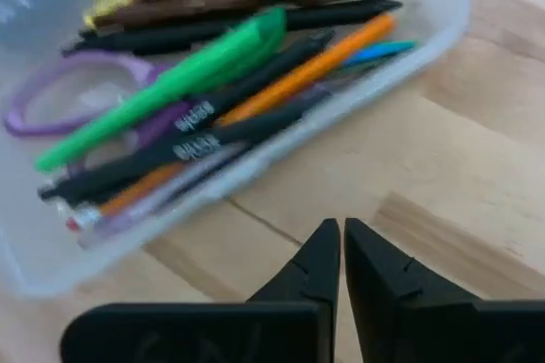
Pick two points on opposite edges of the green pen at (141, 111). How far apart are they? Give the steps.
Real span ≈ 13.4 cm
Edge pixels: (46, 171), (285, 22)
Span in the image = √((285 - 46)² + (171 - 22)²) = 282 px
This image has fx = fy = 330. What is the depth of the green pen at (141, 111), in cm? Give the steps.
Depth = focal length · real span / span in the image = 330 · 13.4 / 282 = 15.7 cm
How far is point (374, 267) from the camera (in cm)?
7.3
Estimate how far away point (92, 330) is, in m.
0.034
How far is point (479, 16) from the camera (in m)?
0.148
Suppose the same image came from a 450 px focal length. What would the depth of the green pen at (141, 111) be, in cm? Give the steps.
Depth = focal length · real span / span in the image = 450 · 13.4 / 282 = 21.4 cm
